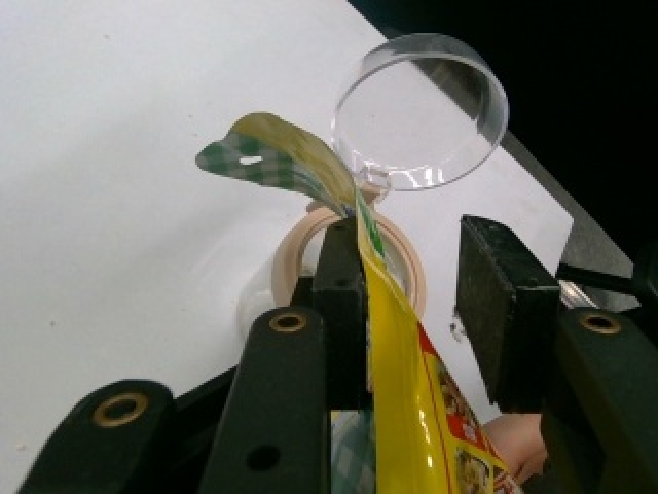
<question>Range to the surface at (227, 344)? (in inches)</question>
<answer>10.8 in or so.</answer>
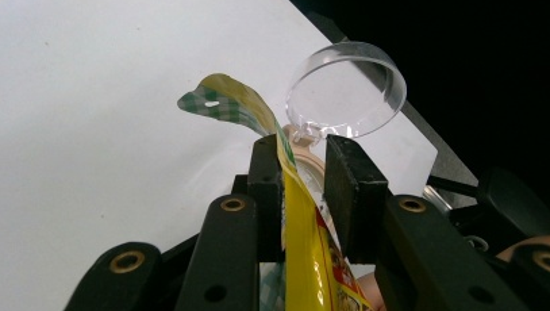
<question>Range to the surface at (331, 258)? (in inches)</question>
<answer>3.3 in or so.</answer>
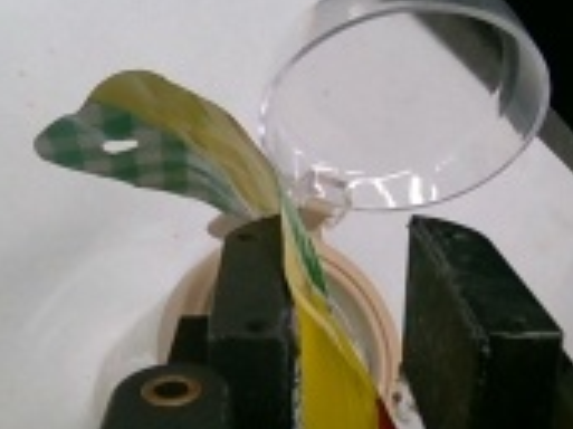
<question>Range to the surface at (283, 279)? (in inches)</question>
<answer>3.6 in or so.</answer>
